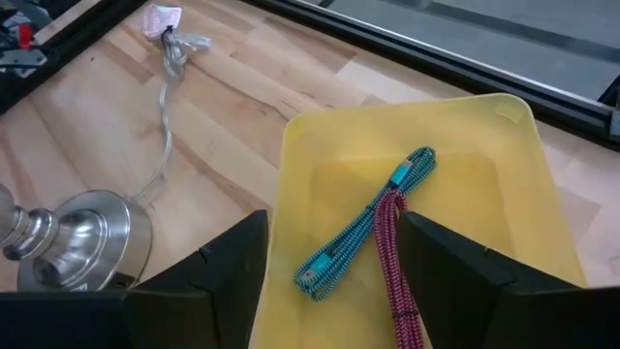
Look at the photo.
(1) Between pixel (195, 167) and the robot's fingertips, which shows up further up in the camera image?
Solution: pixel (195, 167)
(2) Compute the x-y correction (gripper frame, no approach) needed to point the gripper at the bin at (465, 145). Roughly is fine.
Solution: 13 cm right and 2 cm down
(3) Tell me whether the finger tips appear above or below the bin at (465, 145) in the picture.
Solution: below
